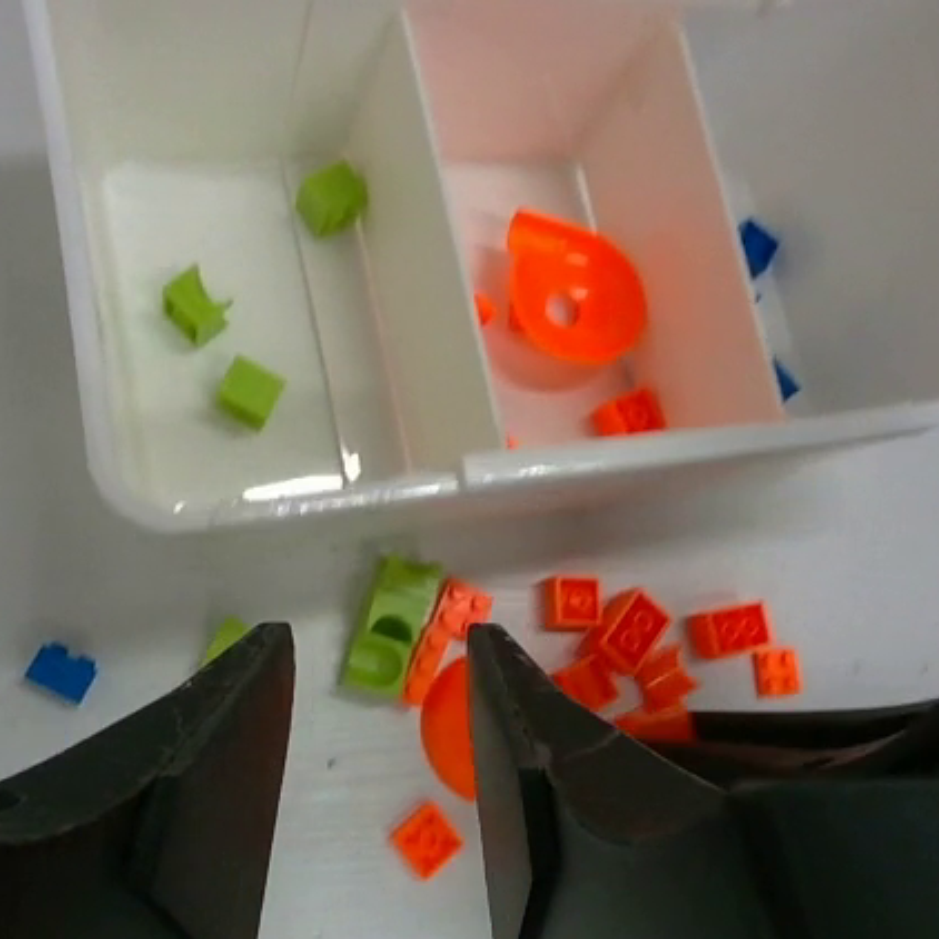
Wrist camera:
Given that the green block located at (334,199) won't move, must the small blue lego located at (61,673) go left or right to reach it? right
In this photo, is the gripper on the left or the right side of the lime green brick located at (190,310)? right
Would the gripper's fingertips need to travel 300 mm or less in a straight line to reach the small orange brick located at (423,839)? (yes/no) yes
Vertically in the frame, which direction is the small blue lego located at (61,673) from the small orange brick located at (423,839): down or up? up
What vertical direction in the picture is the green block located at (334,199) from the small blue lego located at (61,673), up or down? up
